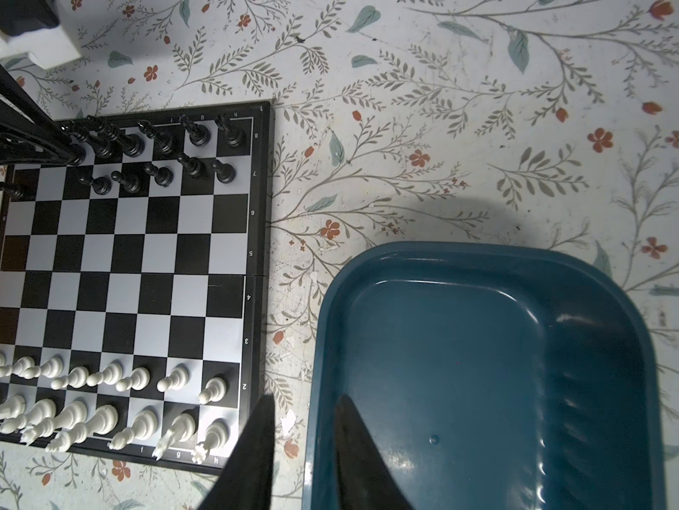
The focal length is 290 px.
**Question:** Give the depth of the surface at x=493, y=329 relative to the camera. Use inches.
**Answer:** It's 8.8 inches away.

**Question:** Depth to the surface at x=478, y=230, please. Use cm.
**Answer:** Somewhere near 23.5 centimetres.

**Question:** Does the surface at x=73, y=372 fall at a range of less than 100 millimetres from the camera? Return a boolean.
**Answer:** false

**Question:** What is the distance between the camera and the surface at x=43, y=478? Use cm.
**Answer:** About 23.3 centimetres from the camera.

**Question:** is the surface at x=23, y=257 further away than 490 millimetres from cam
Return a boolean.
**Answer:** false

